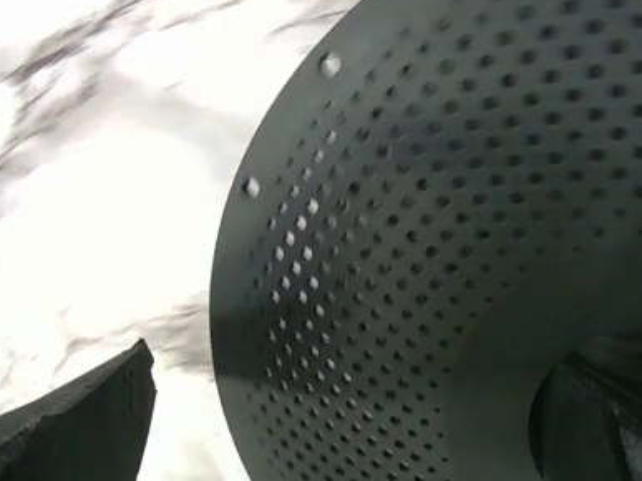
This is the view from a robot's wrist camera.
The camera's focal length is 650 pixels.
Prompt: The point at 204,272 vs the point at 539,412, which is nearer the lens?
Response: Looking at the point at 204,272 and the point at 539,412, the camera sits closer to the point at 539,412.

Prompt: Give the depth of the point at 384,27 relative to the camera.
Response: The range from the camera to the point at 384,27 is 127mm.

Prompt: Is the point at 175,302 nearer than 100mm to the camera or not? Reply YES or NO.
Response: NO

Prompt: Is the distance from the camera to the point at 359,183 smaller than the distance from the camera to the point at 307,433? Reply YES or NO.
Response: YES

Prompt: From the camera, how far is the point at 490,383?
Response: In camera coordinates, the point at 490,383 has a depth of 138mm.

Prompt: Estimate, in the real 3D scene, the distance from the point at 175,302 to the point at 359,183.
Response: The distance of the point at 175,302 from the point at 359,183 is about 127mm.

